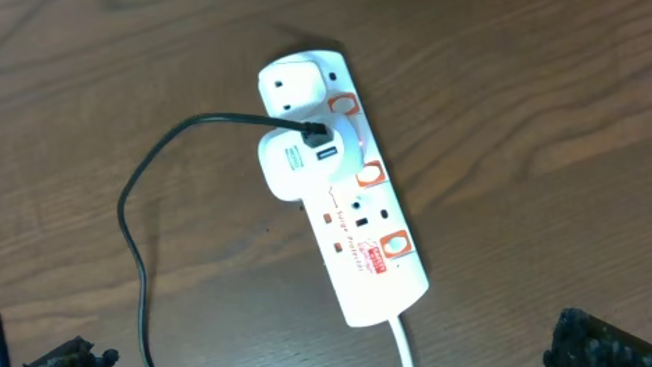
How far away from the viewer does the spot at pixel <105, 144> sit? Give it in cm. It's about 37.8 cm away.
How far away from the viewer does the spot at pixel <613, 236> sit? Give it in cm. It's about 33.5 cm away.
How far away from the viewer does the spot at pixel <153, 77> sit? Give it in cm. It's about 37.9 cm away.
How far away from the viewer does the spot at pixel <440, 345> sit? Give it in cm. It's about 33.9 cm away.
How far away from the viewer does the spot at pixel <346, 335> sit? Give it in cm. It's about 34.5 cm away.
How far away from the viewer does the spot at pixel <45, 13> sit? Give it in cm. It's about 39.4 cm away.
